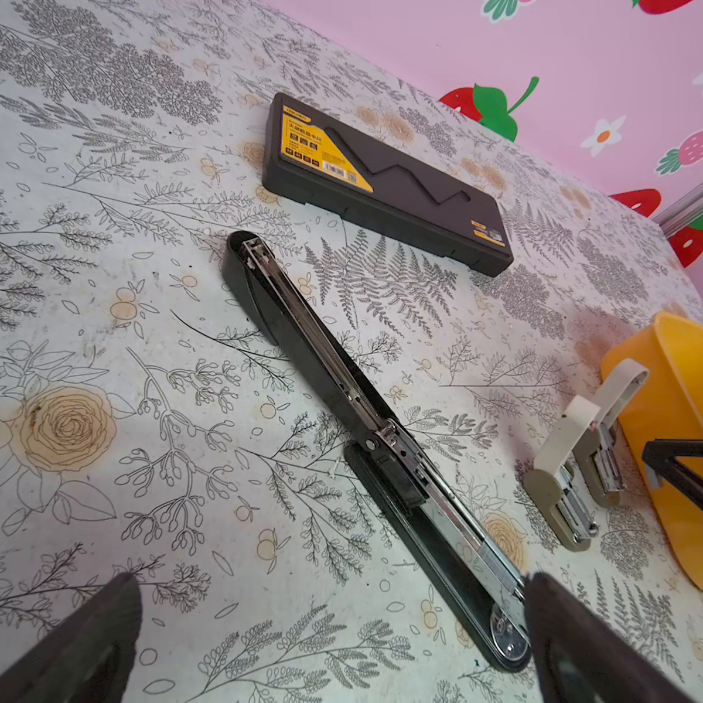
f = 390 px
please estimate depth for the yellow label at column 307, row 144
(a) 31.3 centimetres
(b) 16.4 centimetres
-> (a) 31.3 centimetres
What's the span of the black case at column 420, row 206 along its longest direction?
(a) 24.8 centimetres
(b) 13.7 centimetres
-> (a) 24.8 centimetres
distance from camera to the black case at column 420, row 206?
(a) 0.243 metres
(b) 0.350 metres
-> (b) 0.350 metres
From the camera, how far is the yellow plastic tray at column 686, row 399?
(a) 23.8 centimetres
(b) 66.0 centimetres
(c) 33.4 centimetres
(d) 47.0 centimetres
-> (c) 33.4 centimetres
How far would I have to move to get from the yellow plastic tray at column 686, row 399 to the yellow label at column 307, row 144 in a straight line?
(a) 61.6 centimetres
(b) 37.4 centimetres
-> (b) 37.4 centimetres
